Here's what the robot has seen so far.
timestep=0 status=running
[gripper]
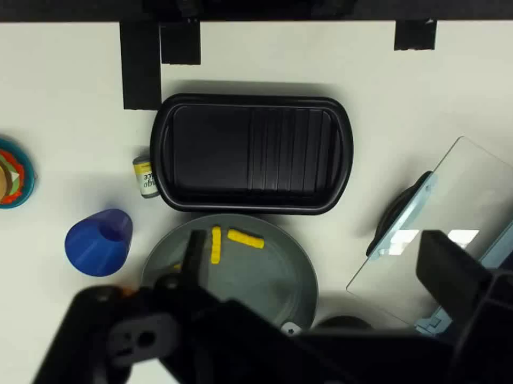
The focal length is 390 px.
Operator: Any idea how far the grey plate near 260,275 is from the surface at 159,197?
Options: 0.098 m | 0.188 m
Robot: 0.188 m
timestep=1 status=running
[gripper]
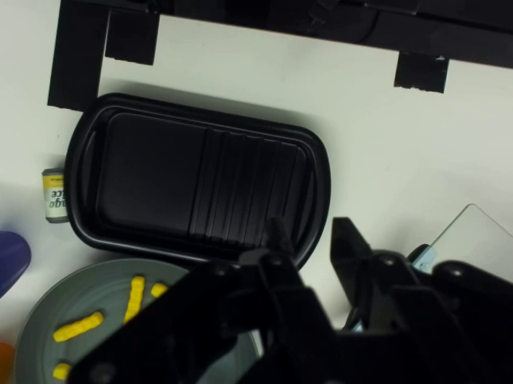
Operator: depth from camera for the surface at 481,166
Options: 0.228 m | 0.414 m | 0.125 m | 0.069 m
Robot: 0.414 m
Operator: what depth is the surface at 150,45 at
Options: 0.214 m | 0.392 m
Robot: 0.392 m
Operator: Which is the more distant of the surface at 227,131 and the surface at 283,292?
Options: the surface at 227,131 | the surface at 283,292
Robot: the surface at 227,131
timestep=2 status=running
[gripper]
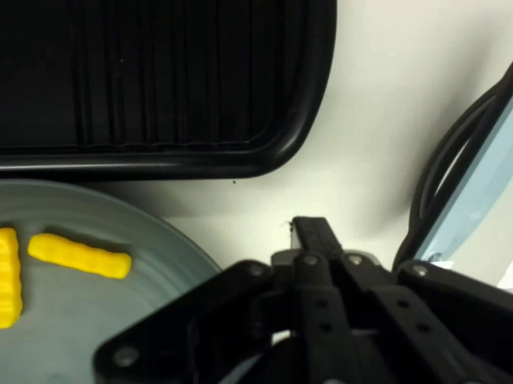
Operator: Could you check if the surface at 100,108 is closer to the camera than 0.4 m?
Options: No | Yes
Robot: Yes
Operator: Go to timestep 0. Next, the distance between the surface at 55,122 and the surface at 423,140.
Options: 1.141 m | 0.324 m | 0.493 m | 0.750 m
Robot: 0.493 m
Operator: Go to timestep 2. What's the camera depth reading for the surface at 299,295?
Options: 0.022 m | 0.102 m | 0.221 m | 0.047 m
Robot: 0.102 m
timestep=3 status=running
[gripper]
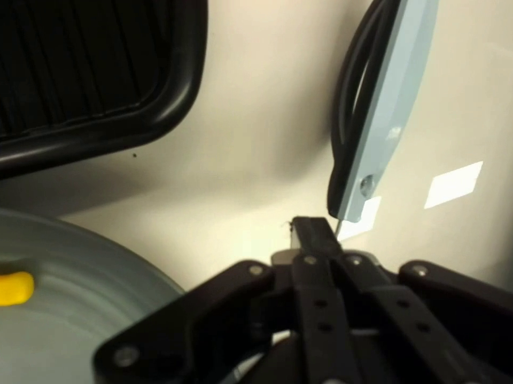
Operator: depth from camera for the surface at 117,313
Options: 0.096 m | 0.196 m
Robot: 0.196 m
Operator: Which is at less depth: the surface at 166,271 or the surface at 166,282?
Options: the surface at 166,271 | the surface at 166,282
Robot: the surface at 166,282
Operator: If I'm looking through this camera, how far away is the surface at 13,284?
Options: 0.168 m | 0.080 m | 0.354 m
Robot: 0.168 m
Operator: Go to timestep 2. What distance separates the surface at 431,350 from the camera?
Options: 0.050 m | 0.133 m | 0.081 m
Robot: 0.081 m
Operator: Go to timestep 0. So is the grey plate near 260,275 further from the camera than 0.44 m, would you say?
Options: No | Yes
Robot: Yes
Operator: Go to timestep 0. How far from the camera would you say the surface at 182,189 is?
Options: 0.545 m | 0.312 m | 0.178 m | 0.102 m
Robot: 0.545 m
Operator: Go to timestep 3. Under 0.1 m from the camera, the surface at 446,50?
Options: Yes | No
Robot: No
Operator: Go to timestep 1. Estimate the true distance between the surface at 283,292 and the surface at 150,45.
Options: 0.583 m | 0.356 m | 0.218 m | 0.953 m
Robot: 0.356 m
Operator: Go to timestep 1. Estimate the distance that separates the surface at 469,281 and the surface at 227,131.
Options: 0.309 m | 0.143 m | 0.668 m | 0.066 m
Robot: 0.309 m
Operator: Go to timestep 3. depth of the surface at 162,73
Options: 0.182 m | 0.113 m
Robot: 0.182 m
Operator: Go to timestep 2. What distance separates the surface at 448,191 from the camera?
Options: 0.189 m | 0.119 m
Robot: 0.189 m
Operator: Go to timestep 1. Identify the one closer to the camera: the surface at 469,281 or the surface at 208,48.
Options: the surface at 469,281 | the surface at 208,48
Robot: the surface at 469,281
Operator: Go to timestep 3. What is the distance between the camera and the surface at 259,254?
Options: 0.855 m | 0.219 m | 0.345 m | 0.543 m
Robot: 0.219 m
